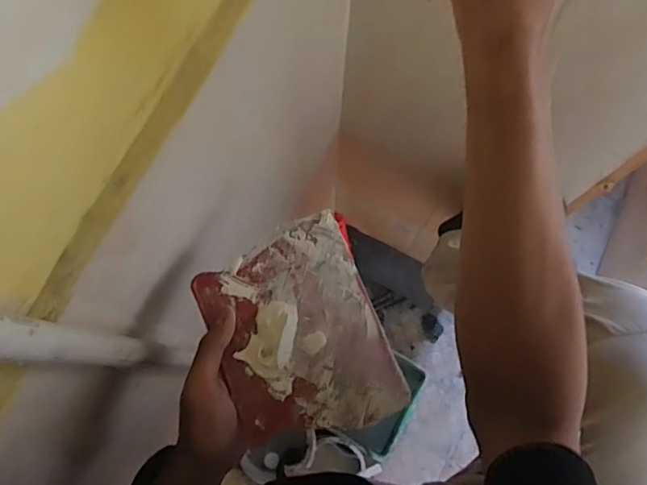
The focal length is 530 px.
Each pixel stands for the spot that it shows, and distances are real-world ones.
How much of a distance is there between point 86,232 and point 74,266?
0.020 m

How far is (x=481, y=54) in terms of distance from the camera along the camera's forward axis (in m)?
0.262

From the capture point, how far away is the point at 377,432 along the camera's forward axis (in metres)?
1.598

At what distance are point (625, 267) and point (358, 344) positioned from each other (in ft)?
5.232

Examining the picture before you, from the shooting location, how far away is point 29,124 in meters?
0.225

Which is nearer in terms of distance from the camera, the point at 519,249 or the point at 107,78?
the point at 107,78

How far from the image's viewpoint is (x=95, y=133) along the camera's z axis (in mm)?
276

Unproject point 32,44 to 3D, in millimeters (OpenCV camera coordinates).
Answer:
(-115, -78, 209)

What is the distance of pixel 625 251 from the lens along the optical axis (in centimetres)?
172.2

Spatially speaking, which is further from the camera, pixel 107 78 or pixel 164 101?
pixel 164 101

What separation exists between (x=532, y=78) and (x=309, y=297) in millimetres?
242

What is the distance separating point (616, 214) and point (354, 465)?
118.8 centimetres

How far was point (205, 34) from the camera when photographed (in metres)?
0.331

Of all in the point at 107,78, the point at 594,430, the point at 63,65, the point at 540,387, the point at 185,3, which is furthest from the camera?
the point at 594,430

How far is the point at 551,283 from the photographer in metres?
0.310

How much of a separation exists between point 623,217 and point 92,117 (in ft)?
6.089

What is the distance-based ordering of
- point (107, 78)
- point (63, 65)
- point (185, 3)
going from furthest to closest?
1. point (185, 3)
2. point (107, 78)
3. point (63, 65)

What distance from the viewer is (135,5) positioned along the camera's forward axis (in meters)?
0.262

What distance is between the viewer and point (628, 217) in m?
1.732

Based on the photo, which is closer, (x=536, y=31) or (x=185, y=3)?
(x=536, y=31)

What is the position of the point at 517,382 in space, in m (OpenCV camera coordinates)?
(0.126, 0.091, 0.343)

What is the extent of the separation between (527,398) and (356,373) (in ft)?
0.433

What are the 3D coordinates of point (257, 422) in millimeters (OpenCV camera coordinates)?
(-49, 135, 395)
